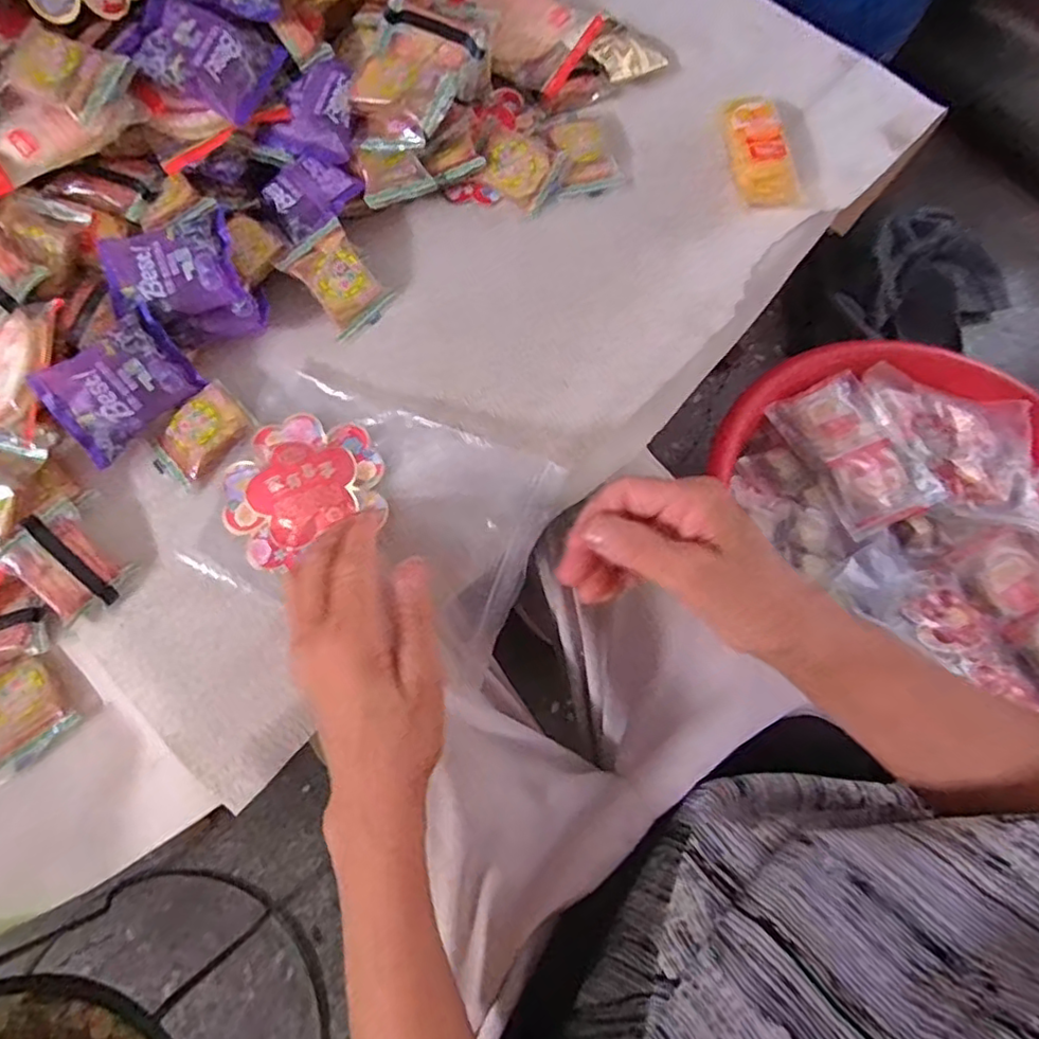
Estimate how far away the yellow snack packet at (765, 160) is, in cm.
47.0
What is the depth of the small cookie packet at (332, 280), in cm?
43.6
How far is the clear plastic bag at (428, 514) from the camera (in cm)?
38.5
